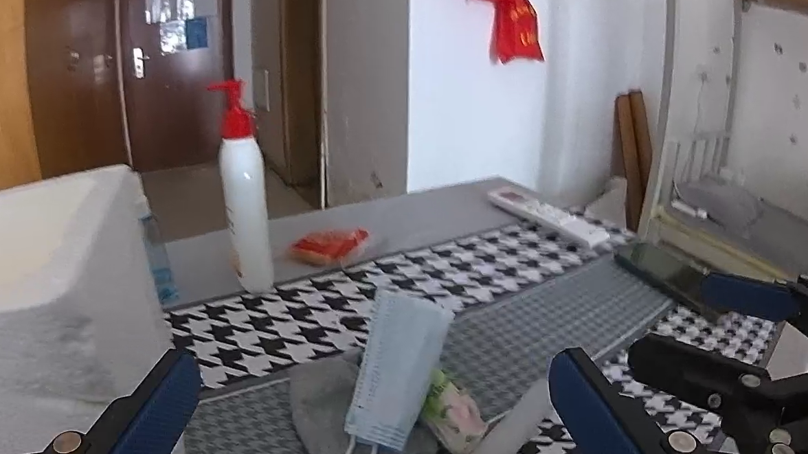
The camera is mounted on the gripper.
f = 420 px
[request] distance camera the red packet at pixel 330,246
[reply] Looks like 17.3 in.
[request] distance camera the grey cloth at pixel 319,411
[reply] Looks like 9.8 in.
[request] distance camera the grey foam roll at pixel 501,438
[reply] Looks like 8.7 in.
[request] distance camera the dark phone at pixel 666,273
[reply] Looks like 15.2 in.
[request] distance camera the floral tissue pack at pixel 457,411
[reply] Looks like 8.6 in.
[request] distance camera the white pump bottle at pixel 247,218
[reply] Looks like 14.2 in.
